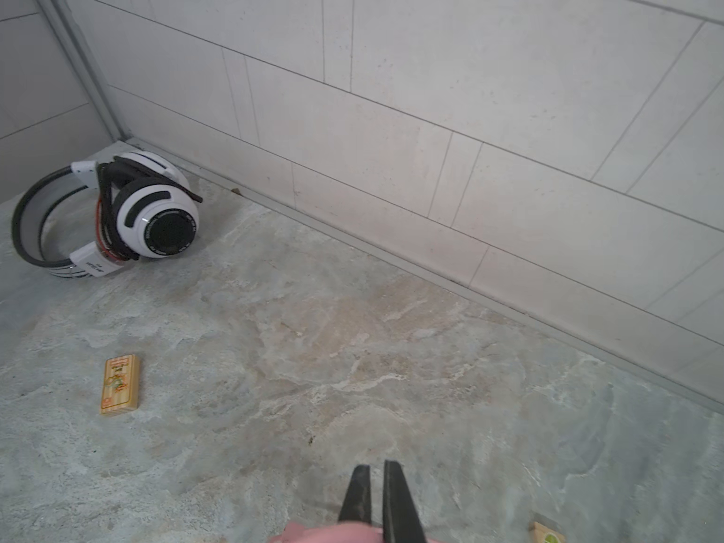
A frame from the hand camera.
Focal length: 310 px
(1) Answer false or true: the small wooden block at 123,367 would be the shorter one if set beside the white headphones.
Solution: True.
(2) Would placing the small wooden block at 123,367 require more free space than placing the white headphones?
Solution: No.
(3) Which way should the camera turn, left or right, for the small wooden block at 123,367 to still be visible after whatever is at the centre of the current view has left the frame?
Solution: Left.
